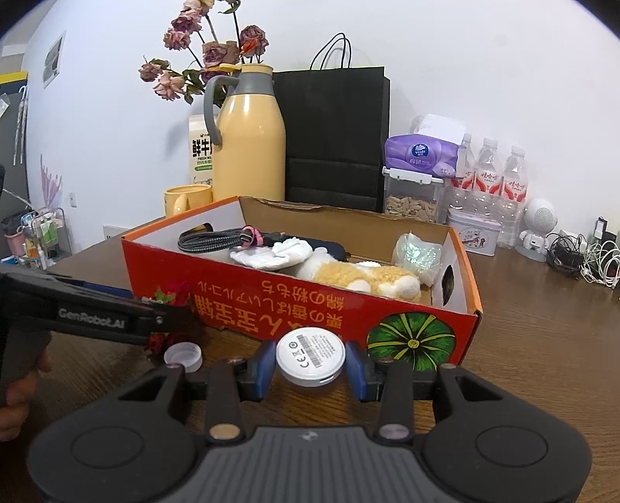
I want to know how far the spot at column 166, row 158 is from the camera. Answer in cm. Roughly 81.9 cm.
Which is nearer in depth, the spot at column 128, row 164 or the spot at column 460, row 160? Going with the spot at column 460, row 160.
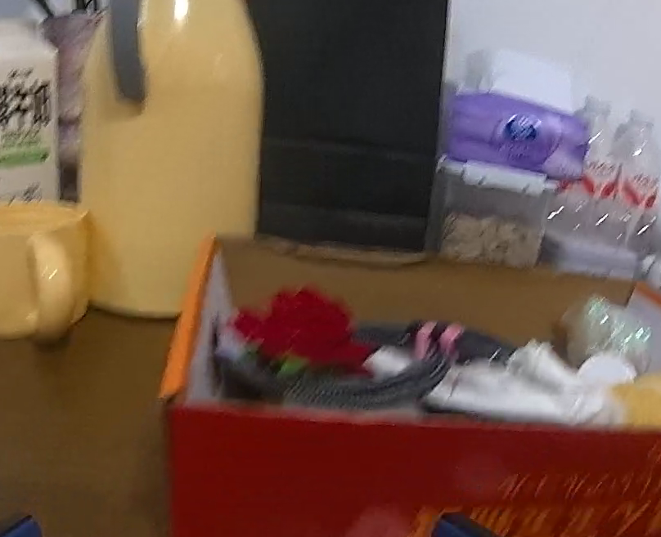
I want to know how far the spot at column 603, row 532 is from the camera. Answer in cm. Roughly 21.9 cm.
Which is nearer in depth, the spot at column 468, row 6 or the spot at column 426, row 266? Going with the spot at column 426, row 266.
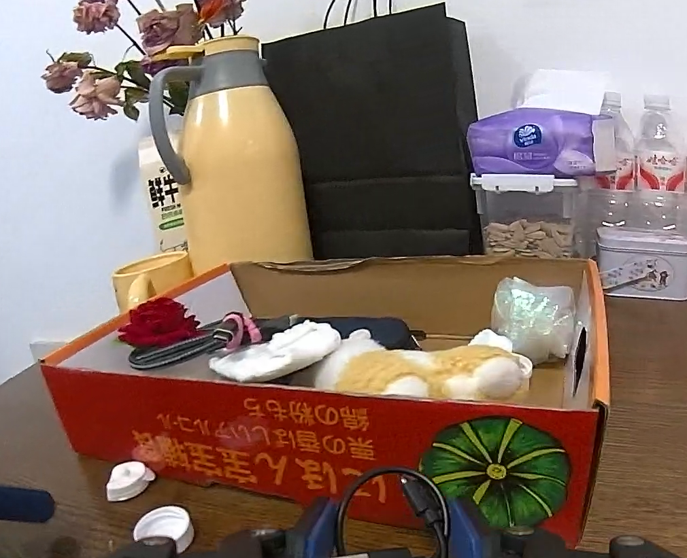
I want to know how far the spot at column 570, row 332 is from the camera. Answer in cm. Roughly 31.5 cm.
Which is nearer in depth, the spot at column 665, row 135 or the spot at column 120, row 439? Going with the spot at column 120, row 439.
